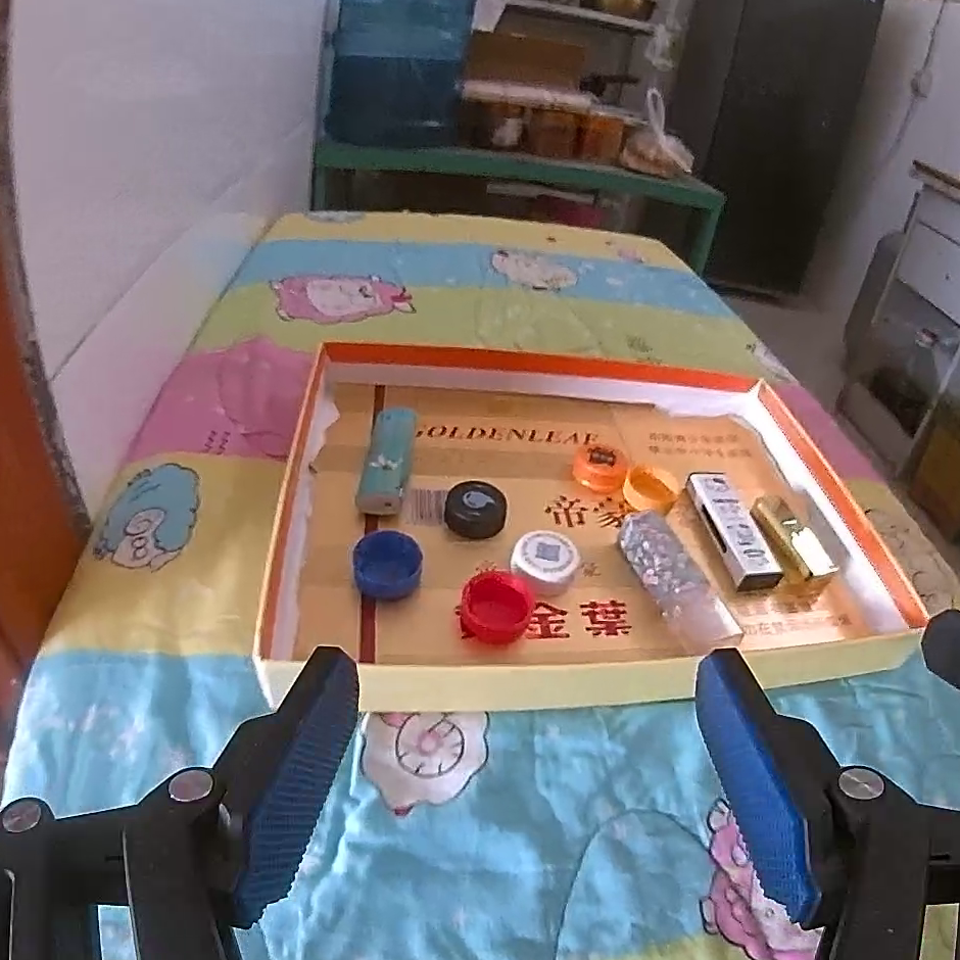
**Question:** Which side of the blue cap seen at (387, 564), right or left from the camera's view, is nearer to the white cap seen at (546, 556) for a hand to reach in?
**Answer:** right

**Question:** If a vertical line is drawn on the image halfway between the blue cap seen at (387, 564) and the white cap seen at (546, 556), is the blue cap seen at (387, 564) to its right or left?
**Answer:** left

